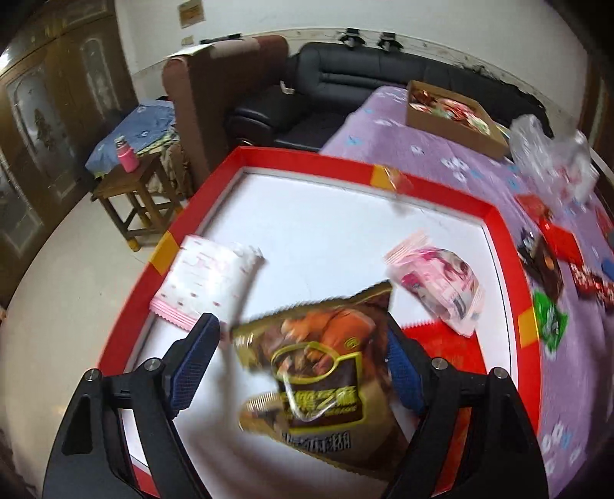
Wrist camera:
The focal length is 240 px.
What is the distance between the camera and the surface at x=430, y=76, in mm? Approx. 908 mm
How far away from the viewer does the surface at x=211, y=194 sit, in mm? Approx. 176 mm
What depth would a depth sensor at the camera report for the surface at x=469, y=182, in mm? Approx. 231 mm
